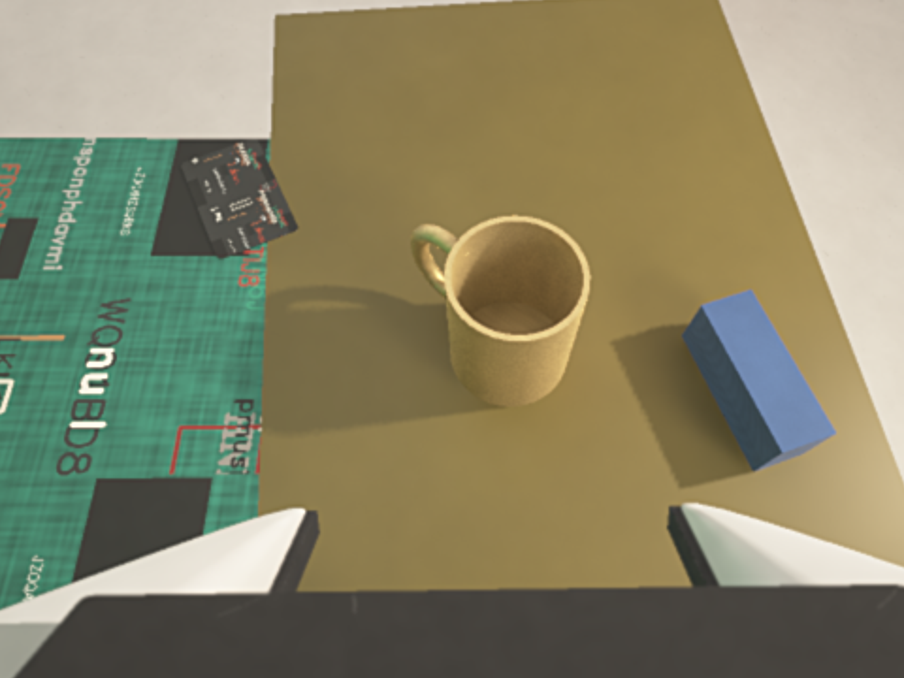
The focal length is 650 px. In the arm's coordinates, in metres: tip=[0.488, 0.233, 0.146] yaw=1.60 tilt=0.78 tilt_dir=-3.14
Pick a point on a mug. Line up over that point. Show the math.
Mug: pixel (511, 298)
Spot straight below the gripper: (481, 605)
Offset right in the picture ≈ 0.018 m
Offset up in the picture ≈ 0.174 m
Picture right, in the arm's axes = (cos(yaw), sin(yaw)) = (cos(1.60), sin(1.60)) = (-0.029, 1.000)
Picture up, in the arm's axes = (-sin(yaw), cos(yaw)) = (-1.000, -0.029)
Move = offset right × picture right + offset up × picture up = 0.018 × (-0.029, 1.000) + 0.174 × (-1.000, -0.029) = (-0.175, 0.013) m
Target = tip + move = (0.488, 0.233) + (-0.175, 0.013) = (0.313, 0.246) m
Distance to move = √((-0.175)² + 0.013²) = 0.175 m
Lined up to begin with (within 0.02 m)? 0.175 ≥ 0.02, so no
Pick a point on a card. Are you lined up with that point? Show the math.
Card: pixel (238, 198)
Spot straight below the gripper: (481, 605)
Offset right in the picture ≈ -0.161 m
Offset up in the picture ≈ 0.254 m
Picture right, in the arm's axes = (cos(yaw), sin(yaw)) = (cos(1.60), sin(1.60)) = (-0.029, 1.000)
Picture up, in the arm's axes = (-sin(yaw), cos(yaw)) = (-1.000, -0.029)
Move = offset right × picture right + offset up × picture up = -0.161 × (-0.029, 1.000) + 0.254 × (-1.000, -0.029) = (-0.249, -0.168) m
Target = tip + move = (0.488, 0.233) + (-0.249, -0.168) = (0.239, 0.065) m
Distance to move = √((-0.249)² + (-0.168)²) = 0.300 m
Lined up (within 0.02 m)? 0.300 ≥ 0.02, so no
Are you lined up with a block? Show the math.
Block: pixel (756, 381)
Spot straight below the gripper: (481, 605)
Offset right in the picture ≈ 0.144 m
Offset up in the picture ≈ 0.107 m
Picture right, in the arm's axes = (cos(yaw), sin(yaw)) = (cos(1.60), sin(1.60)) = (-0.029, 1.000)
Picture up, in the arm's axes = (-sin(yaw), cos(yaw)) = (-1.000, -0.029)
Move = offset right × picture right + offset up × picture up = 0.144 × (-0.029, 1.000) + 0.107 × (-1.000, -0.029) = (-0.111, 0.141) m
Target = tip + move = (0.488, 0.233) + (-0.111, 0.141) = (0.377, 0.374) m
Distance to move = √((-0.111)² + 0.141²) = 0.179 m
Lined up (within 0.02 m)? 0.179 ≥ 0.02, so no
